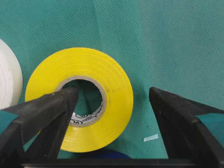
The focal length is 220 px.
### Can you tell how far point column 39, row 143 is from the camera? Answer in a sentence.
By my estimate, point column 39, row 143 is 12.0 cm from the camera.

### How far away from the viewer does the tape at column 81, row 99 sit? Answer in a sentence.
The tape at column 81, row 99 sits 17.0 cm from the camera.

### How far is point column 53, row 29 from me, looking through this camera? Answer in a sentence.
The distance between the lens and point column 53, row 29 is 16.5 cm.

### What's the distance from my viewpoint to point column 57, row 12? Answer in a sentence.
The distance between the camera and point column 57, row 12 comes out to 16.3 cm.

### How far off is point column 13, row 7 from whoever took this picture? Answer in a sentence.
Measured from the camera, point column 13, row 7 is 16.1 cm away.

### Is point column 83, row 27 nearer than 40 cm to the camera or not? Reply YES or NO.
YES.

